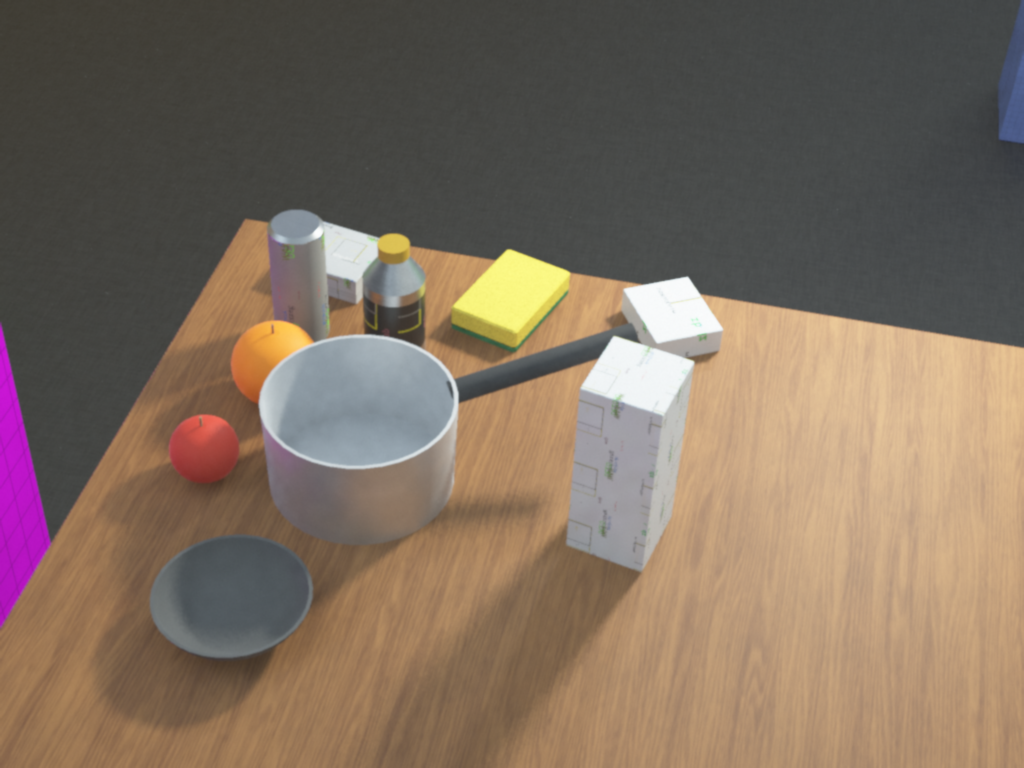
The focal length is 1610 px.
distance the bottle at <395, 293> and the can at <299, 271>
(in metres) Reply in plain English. ~0.09 m
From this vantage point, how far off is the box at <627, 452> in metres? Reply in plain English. Its depth is about 1.29 m.
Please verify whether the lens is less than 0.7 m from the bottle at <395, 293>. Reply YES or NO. NO
